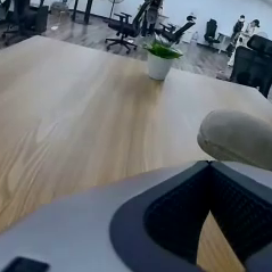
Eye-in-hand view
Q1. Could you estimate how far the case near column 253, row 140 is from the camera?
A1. Roughly 6 inches from the viewpoint.

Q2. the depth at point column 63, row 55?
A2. I'd say 25 inches.

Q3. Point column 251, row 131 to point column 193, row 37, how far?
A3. approx 236 inches

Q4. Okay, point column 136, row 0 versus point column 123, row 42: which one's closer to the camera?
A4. Point column 123, row 42, I think.

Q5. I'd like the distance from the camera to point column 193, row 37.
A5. Close to 194 inches.

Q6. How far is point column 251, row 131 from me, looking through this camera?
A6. Looks like 6 inches.

